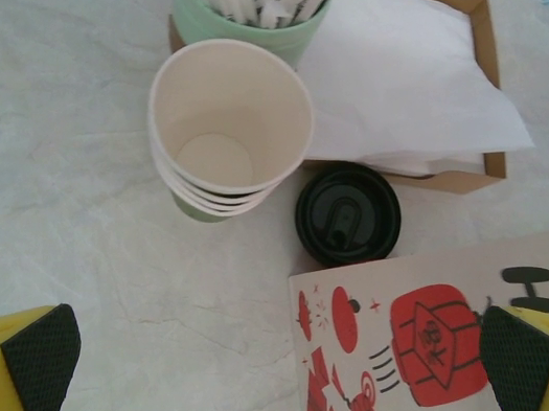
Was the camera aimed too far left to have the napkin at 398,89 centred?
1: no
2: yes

2: yes

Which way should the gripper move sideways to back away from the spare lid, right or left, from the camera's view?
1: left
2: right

1: left

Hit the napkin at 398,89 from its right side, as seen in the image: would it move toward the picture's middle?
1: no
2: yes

2: yes

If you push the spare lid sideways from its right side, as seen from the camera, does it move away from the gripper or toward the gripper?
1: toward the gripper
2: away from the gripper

1: toward the gripper

